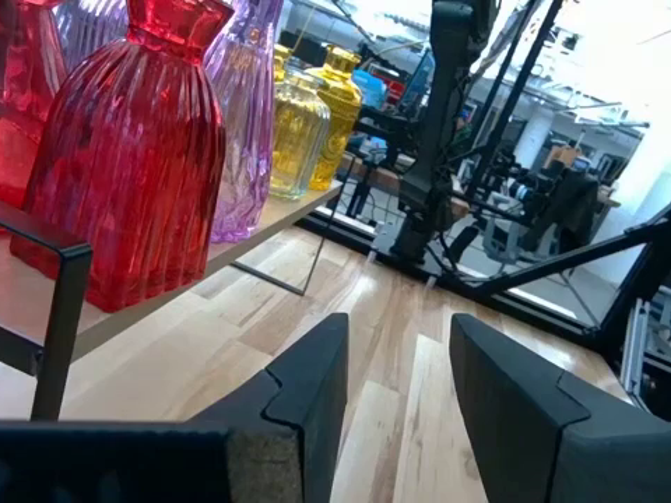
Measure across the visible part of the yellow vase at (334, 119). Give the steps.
Physical span: about 10.9 cm
Opposite edges: (333, 45), (336, 169)
Span in pixels = sqrt((336 - 333)^2 + (169 - 45)^2) = 124 px
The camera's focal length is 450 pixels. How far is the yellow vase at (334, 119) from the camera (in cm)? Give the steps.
Depth = focal length * physical span / span in pixels = 450 * 10.9 / 124 = 39.6 cm
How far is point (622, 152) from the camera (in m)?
4.224
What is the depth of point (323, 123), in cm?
36.3
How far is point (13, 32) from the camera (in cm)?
16.2
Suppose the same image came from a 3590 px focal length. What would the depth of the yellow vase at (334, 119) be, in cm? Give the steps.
Depth = focal length * physical span / span in pixels = 3590 * 10.9 / 124 = 315.6 cm
